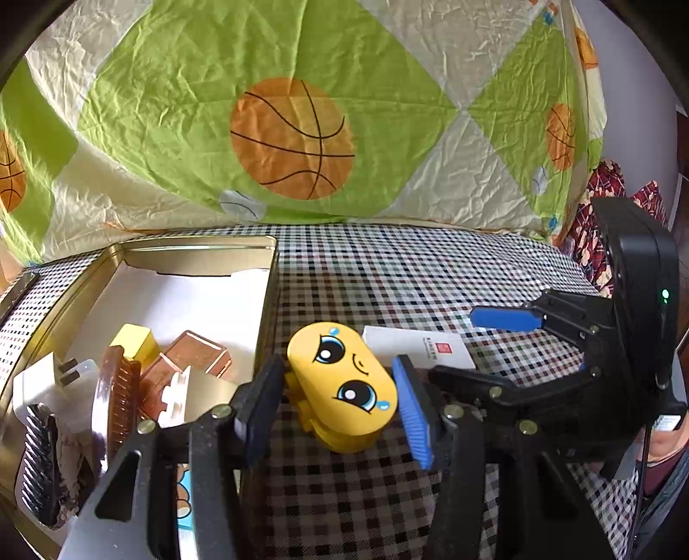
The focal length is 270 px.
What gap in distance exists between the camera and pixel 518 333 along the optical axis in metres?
0.227

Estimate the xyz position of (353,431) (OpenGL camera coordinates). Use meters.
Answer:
(0.007, -0.053, -0.092)

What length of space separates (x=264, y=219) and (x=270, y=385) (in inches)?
11.75

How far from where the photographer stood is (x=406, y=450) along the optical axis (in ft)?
0.445

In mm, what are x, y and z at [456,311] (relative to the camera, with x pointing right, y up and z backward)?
(121, -17, -248)

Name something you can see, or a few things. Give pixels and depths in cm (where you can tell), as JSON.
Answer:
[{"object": "black comb", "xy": [39, 461]}, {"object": "yellow block", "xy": [134, 345], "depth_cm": 13.8}, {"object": "brown comb", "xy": [116, 401]}, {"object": "gold tin", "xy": [190, 250], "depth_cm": 22.9}, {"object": "white plug", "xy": [52, 379]}, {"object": "box", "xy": [418, 351], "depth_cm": 16.5}]

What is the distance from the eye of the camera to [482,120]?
29.5 centimetres

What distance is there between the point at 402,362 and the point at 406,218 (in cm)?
32.5

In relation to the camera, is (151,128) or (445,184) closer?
(151,128)

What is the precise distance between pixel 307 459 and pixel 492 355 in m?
0.178

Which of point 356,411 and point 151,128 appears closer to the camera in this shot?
point 356,411

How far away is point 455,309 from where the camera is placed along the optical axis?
0.820 feet

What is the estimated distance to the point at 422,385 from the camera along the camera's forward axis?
9.3 centimetres

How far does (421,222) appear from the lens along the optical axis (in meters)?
0.401

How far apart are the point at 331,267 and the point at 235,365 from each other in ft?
0.519

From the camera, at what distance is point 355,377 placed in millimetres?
111

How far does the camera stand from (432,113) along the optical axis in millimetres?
281

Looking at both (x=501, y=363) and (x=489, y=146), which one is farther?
(x=489, y=146)
